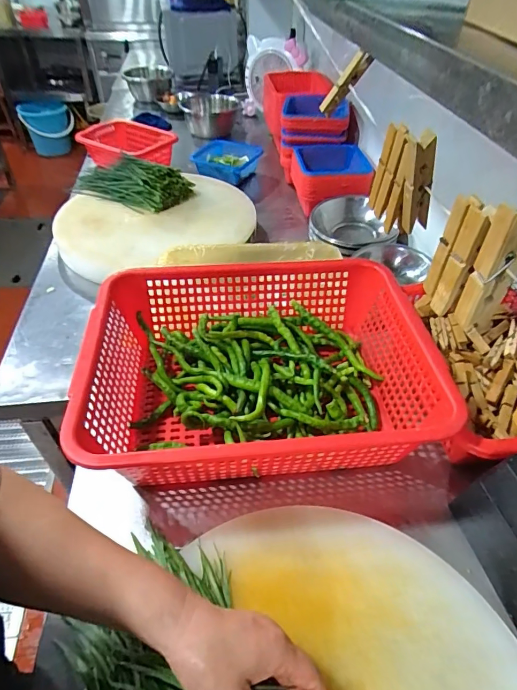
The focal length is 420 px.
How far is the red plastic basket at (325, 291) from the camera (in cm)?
51.2
